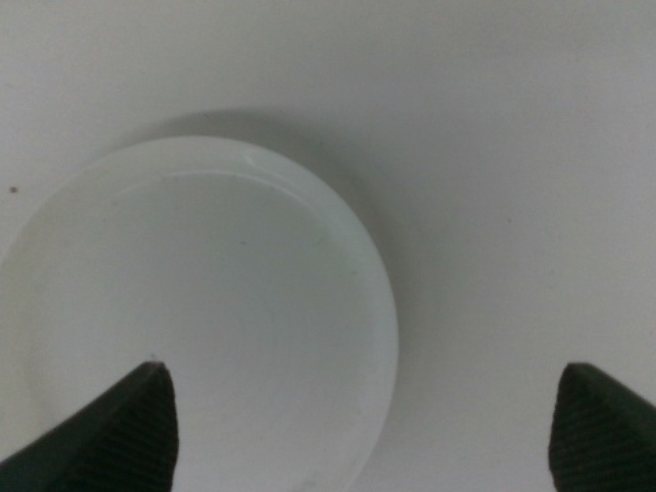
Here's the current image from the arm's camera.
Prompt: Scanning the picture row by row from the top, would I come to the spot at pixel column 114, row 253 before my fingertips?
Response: yes

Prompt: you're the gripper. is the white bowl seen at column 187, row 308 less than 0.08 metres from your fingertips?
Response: no

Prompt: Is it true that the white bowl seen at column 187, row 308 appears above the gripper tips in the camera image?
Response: yes

